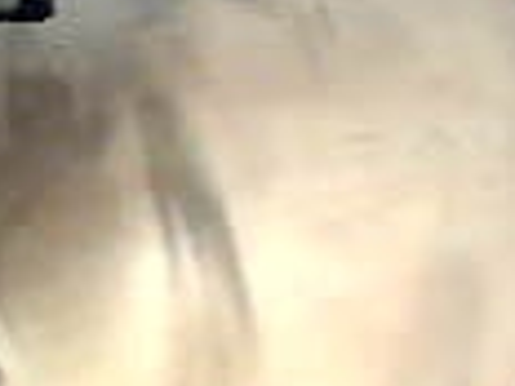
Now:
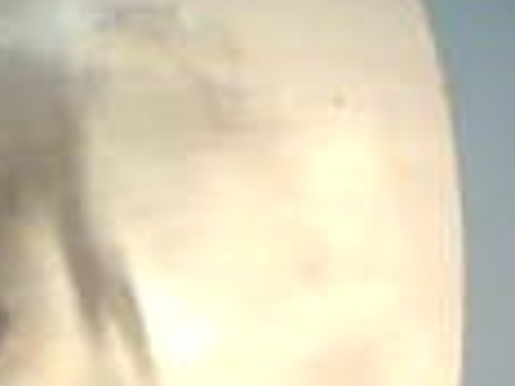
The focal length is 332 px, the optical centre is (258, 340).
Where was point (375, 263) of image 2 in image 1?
[499, 101]
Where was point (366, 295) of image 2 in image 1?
[493, 128]
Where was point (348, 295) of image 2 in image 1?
[479, 121]
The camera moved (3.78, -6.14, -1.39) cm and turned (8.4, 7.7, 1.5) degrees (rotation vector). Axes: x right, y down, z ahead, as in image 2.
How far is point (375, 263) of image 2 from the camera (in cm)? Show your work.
Same point in image 1: (499, 101)
Lens distortion: too large to triangulate
Depth by eye ≈ 16.0 cm
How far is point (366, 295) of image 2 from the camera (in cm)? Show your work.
Same point in image 1: (493, 128)
Lens distortion: too large to triangulate
Depth by eye ≈ 16.1 cm
